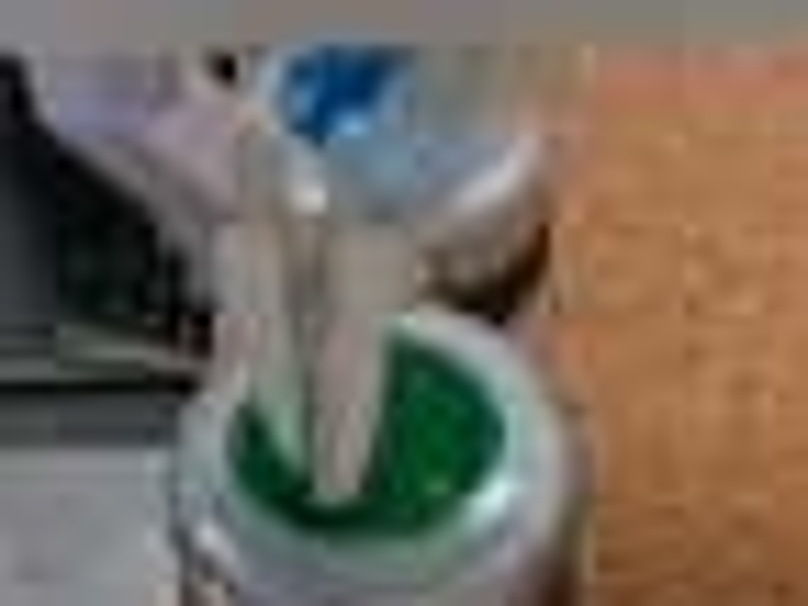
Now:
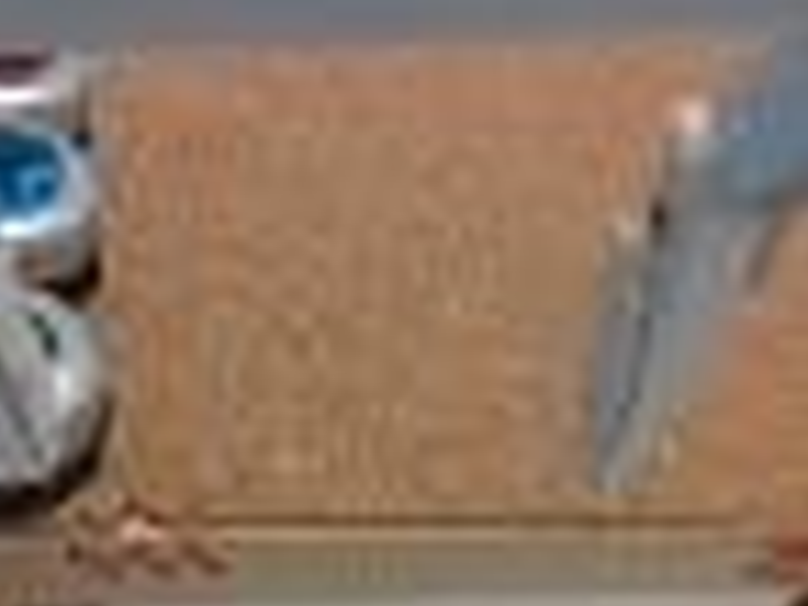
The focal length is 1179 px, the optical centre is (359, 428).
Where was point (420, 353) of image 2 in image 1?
out of view
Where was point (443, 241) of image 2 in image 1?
out of view
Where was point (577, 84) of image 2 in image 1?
out of view
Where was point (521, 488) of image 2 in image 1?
out of view
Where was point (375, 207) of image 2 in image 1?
out of view
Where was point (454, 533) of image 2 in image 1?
out of view
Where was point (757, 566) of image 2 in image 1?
out of view
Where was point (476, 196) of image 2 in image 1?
out of view
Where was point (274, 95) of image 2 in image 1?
out of view
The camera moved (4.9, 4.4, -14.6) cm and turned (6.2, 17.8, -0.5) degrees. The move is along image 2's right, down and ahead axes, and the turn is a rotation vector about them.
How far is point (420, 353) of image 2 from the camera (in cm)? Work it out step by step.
In image 1: out of view, so can't triangulate
Depth by eye ≈ 41.5 cm
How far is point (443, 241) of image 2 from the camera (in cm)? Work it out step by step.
In image 1: out of view, so can't triangulate
Depth by eye ≈ 46.2 cm
